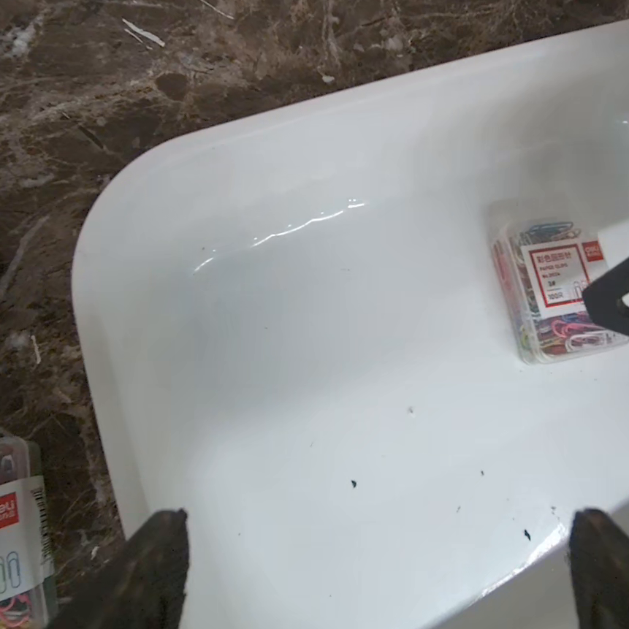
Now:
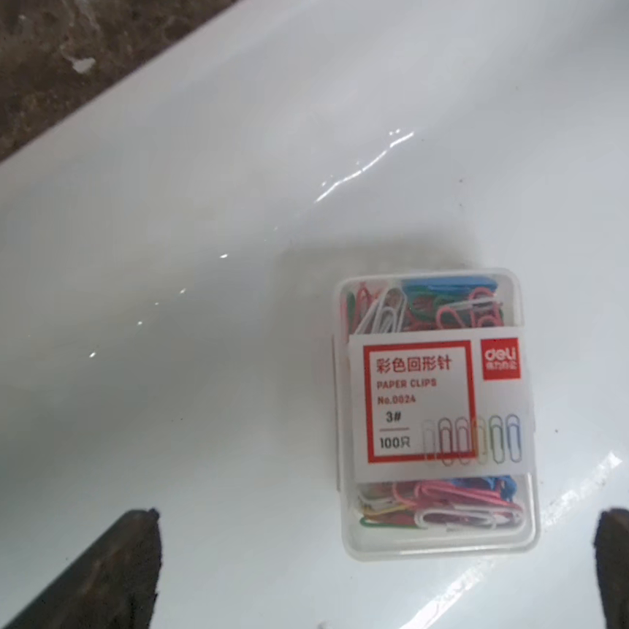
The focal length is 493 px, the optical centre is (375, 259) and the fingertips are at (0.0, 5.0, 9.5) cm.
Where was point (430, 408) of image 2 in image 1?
[568, 277]
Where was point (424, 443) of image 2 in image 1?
[570, 295]
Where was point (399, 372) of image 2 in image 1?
[548, 262]
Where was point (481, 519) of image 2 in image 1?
[598, 339]
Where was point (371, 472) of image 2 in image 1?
[548, 311]
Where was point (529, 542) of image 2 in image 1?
[615, 352]
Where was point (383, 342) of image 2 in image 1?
[537, 248]
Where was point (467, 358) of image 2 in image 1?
[578, 252]
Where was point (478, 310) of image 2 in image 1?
[570, 234]
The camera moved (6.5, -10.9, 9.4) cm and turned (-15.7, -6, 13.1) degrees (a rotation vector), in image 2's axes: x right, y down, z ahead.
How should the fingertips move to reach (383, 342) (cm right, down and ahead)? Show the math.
In image 1: (537, 248)
Lens distortion: small
Without the rotation = (537, 248) rotated by (15.7, 6, -13.1) degrees = (584, 59)
Shift in y = 59 - 342 = -283 px
Pixels from centre = 59 - 259 = -200 px
Depth = (focal length * move down - pixels from centre * move ahead) / shift = (493 * (-10.9) - (-200) * 9.4) / (-283) = (-5373.7 - (-1880)) / (-283) = -3493.7 / (-283) = 12.3 cm
Right of the camera: about 0.2 cm
Down from the camera: about 1.9 cm
From the fingertips = (right, down, depth) - fingertips = (0.2, 1.9, 12.3) - (0.0, 5.0, 9.5) = (0.2, -3.1, 2.8) cm
Between the fingers? no
